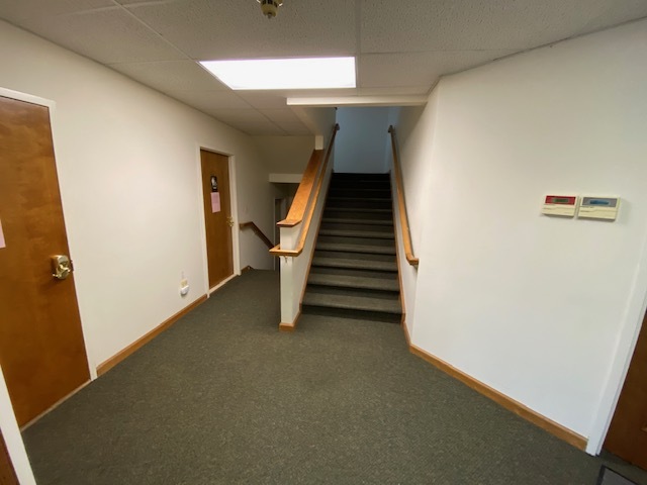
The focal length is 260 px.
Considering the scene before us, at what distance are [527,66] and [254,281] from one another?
11.9ft

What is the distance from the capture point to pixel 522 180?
1560mm

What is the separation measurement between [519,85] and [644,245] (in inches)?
41.0

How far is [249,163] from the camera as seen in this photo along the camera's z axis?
4266 millimetres

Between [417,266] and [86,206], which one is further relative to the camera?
[417,266]

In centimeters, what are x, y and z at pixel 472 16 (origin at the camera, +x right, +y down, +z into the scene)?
(68, -103, 119)

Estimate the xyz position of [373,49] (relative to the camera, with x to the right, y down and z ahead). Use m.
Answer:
(0.29, -1.11, 1.49)

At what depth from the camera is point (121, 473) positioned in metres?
1.29

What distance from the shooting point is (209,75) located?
1917 millimetres

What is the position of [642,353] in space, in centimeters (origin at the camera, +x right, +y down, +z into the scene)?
(159, 55, 131)

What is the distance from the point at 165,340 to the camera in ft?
7.81

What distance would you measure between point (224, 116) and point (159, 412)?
2966mm

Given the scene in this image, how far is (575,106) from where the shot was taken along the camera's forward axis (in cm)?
135

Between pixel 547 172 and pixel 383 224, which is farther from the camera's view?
pixel 383 224

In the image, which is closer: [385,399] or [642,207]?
[642,207]

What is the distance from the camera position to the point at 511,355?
5.55 ft

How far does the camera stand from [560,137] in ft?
4.63

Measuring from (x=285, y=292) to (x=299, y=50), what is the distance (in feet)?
6.34

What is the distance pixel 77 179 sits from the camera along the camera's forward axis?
1696mm

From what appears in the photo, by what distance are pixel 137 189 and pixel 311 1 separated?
1.93m

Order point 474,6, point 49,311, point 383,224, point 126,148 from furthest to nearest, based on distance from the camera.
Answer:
point 383,224 > point 126,148 > point 49,311 > point 474,6

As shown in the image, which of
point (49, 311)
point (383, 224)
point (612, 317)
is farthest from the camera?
point (383, 224)

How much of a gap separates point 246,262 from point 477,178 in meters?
3.61
